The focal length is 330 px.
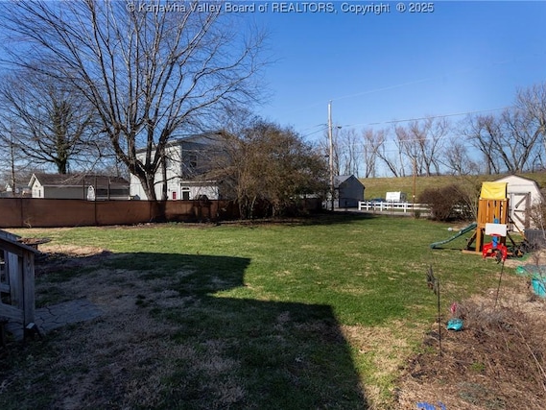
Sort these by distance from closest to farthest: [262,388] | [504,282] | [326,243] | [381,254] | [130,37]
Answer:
[262,388] → [504,282] → [381,254] → [326,243] → [130,37]

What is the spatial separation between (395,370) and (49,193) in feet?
117

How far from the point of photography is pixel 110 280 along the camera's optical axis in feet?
18.6

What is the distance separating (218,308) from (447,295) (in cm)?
349

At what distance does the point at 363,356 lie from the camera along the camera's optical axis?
3.14 metres

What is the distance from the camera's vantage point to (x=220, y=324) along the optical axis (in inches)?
149

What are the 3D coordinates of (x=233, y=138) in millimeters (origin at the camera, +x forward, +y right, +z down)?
(16924, -1984, -3350)

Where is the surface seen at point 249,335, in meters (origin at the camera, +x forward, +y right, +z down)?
(3.51, -0.25, 1.37)

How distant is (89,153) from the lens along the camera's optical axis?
16499mm

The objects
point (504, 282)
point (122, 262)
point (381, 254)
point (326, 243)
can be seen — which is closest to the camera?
point (504, 282)

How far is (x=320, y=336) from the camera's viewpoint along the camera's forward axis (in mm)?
3565

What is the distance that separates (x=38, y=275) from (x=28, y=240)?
1.77 meters

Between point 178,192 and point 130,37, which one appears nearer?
point 130,37

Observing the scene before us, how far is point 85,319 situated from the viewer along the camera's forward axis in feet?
13.0

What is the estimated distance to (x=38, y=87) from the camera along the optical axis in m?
16.3

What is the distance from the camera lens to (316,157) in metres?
18.8

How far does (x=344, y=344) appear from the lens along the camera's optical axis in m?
3.40

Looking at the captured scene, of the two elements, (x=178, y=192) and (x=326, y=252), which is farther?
(x=178, y=192)

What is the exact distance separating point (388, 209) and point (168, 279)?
1059 inches

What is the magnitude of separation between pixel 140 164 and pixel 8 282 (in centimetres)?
1382

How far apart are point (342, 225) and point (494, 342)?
1418 centimetres

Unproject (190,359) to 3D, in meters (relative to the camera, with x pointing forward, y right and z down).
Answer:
(2.97, -0.73, 1.37)

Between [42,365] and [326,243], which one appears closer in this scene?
[42,365]
